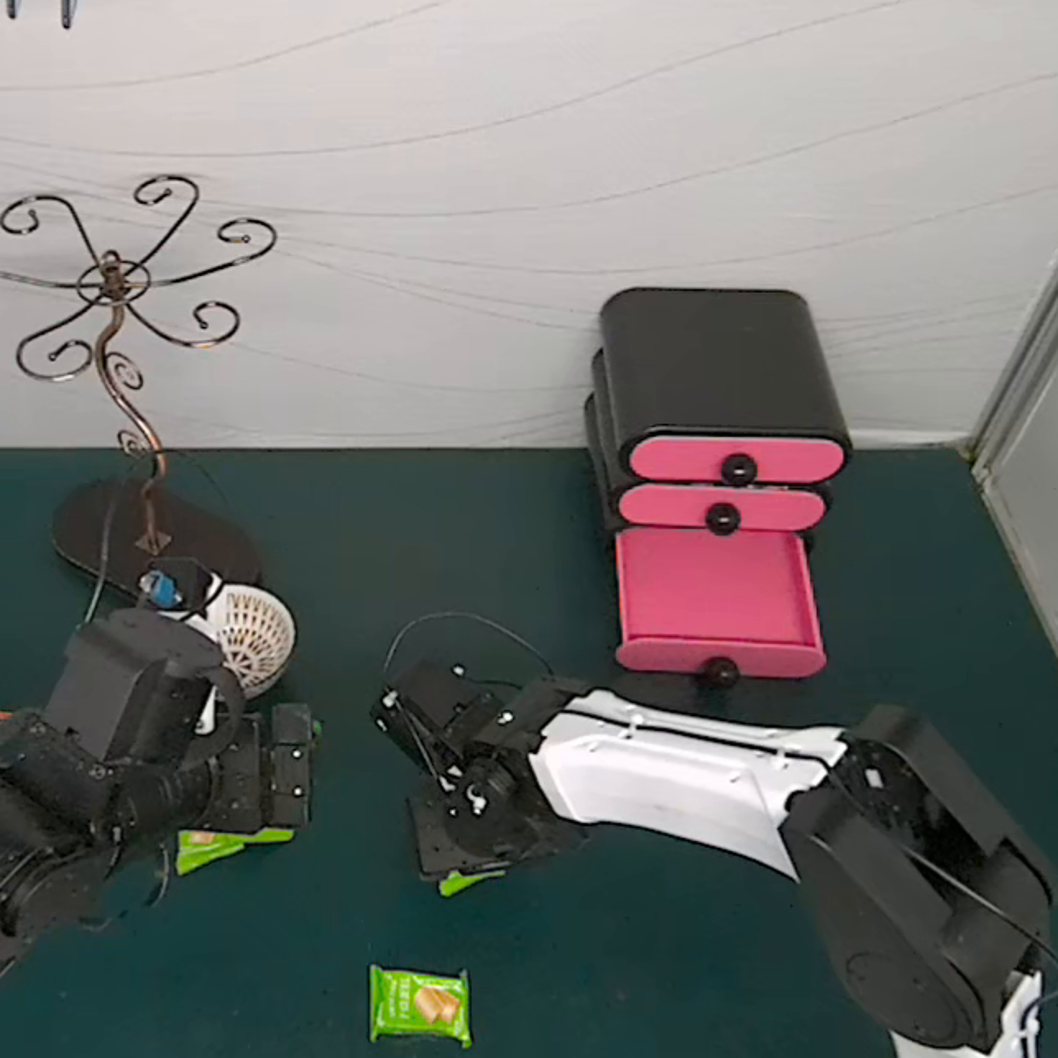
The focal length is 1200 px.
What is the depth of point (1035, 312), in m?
1.150
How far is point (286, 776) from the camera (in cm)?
65.9
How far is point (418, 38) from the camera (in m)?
0.939
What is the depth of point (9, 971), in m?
0.501
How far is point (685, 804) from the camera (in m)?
0.607
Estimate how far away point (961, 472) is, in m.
1.271
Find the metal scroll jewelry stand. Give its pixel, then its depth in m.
(104, 533), 1.149 m
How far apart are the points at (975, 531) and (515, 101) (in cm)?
63.2
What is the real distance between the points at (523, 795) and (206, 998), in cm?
33.3
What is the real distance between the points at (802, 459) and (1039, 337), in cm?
31.6
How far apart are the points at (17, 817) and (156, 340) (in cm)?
43.6
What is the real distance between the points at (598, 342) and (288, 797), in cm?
66.5
